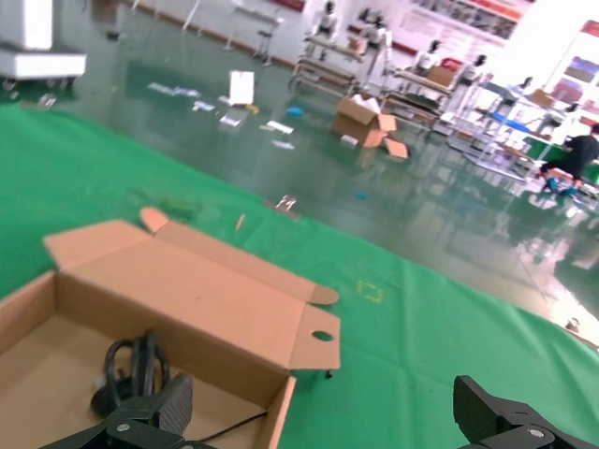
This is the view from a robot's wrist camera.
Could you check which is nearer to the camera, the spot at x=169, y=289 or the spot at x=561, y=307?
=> the spot at x=169, y=289
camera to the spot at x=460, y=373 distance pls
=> 47.9 cm
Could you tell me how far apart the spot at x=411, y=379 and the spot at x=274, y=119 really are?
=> 418.2 cm
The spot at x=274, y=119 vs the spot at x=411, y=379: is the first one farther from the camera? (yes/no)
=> yes
